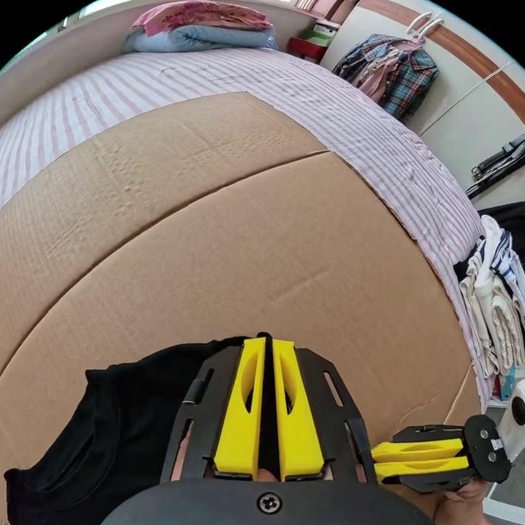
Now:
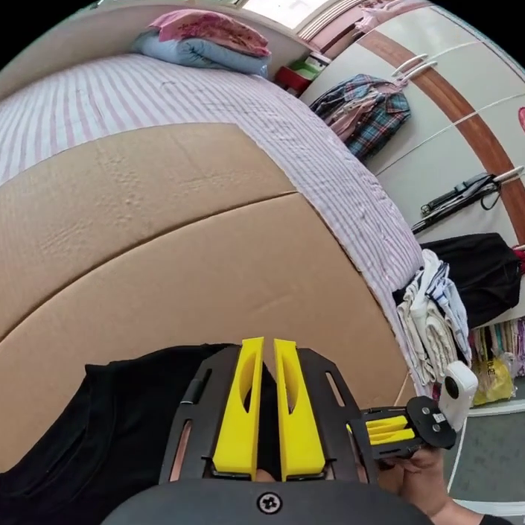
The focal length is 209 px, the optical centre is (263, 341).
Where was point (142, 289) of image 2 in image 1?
[145, 281]
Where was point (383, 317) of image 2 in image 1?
[444, 296]
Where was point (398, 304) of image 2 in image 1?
[460, 279]
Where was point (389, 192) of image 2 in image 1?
[435, 152]
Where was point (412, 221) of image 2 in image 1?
[465, 185]
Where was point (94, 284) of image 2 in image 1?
[96, 282]
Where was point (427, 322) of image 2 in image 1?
[493, 303]
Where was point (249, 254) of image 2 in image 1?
[273, 225]
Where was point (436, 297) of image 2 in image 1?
[503, 272]
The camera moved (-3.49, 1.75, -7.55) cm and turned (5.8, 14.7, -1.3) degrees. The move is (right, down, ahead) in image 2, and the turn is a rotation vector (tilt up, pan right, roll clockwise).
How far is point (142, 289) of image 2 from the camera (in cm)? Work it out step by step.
In image 1: (145, 281)
Lens distortion: too large to triangulate
Depth ~ 29.3 cm
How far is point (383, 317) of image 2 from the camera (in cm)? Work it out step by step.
In image 1: (444, 296)
Lens distortion: too large to triangulate
Depth ~ 59.1 cm
